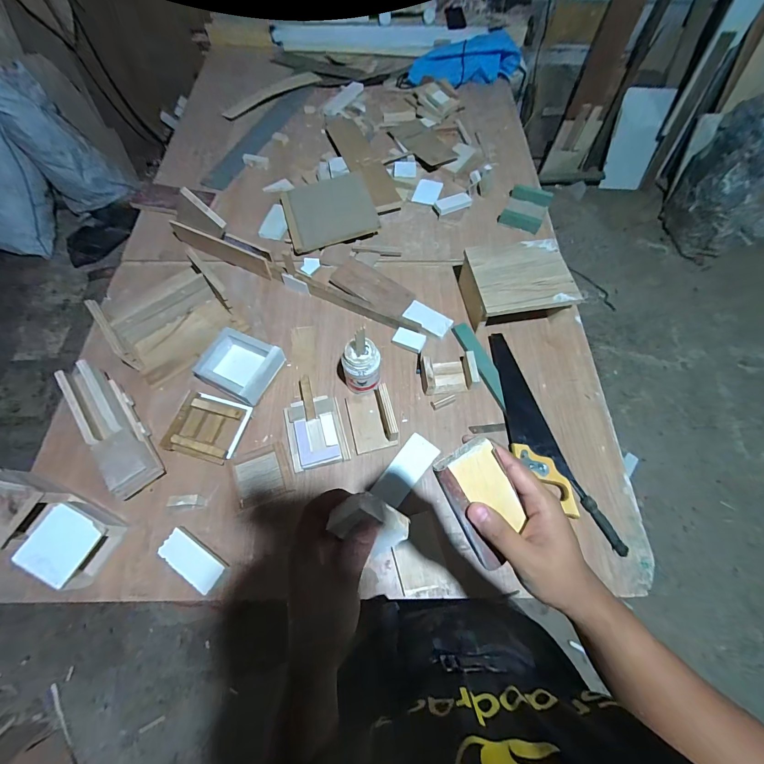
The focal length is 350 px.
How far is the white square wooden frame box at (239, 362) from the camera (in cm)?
78.0
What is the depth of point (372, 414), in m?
0.698
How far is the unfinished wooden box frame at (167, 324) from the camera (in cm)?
82.4
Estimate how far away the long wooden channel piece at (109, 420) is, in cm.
70.9
